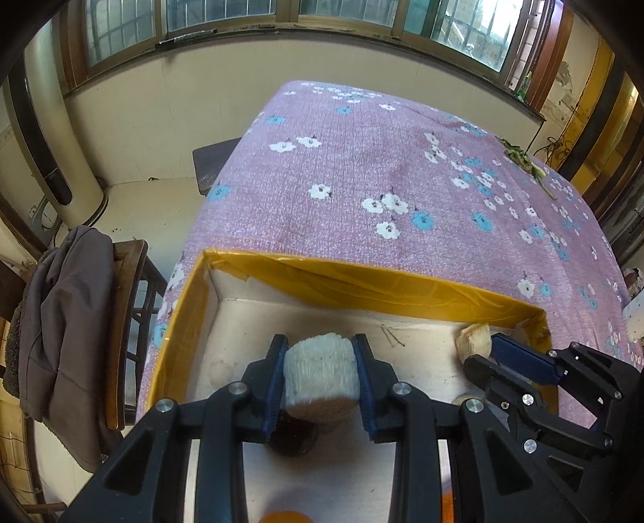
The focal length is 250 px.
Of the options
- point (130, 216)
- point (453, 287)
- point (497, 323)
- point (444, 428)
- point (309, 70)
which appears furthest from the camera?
point (130, 216)

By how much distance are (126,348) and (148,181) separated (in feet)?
4.58

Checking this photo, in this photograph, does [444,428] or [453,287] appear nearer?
[444,428]

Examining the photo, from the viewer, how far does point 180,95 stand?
0.81 meters

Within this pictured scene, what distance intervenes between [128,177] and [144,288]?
1244 mm

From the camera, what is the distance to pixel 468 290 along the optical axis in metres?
0.12

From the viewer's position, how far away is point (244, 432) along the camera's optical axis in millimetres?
65

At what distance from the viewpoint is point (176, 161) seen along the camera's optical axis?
1.16 meters

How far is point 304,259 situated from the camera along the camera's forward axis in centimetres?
11.1

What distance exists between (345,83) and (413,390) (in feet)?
3.79

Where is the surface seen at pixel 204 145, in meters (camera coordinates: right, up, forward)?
(-0.607, 0.710, 1.092)

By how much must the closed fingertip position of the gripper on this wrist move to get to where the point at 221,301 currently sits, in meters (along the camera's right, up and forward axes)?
(-0.055, 0.021, 0.005)

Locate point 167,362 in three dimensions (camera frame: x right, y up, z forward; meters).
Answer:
(-0.061, -0.035, 0.082)

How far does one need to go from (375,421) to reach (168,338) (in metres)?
0.08

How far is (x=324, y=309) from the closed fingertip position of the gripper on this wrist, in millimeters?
20

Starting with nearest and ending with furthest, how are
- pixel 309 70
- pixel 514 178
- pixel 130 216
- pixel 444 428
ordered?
pixel 444 428 < pixel 514 178 < pixel 309 70 < pixel 130 216

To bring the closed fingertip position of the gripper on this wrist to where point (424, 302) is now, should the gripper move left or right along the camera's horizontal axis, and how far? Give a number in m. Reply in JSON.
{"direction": "right", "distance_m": 0.060}

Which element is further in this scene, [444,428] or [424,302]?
[424,302]

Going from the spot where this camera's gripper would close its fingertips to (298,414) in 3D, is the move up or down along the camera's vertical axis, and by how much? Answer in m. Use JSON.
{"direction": "down", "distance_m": 0.023}

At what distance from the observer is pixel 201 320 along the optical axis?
0.11 m

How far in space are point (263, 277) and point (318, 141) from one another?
0.20 metres

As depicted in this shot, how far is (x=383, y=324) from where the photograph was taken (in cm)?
14.4

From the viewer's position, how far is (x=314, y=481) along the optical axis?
0.312 ft

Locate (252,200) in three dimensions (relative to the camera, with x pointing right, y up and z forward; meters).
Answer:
(-0.053, 0.062, 0.189)

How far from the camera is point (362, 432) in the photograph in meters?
0.11

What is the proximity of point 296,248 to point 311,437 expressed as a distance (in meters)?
0.12

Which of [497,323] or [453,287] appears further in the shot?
[497,323]
